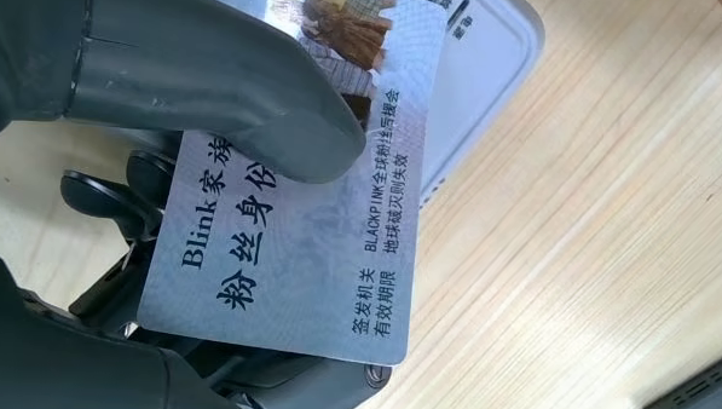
estimated depth of the spot at pixel [604, 237]	24 cm
the spot at pixel [606, 337] camera depth	28 cm
camera range to the spot at pixel [525, 323]	25 cm
depth of the spot at pixel [686, 282]	27 cm
real distance the spot at pixel [525, 323] to the spot at pixel [686, 282]	9 cm
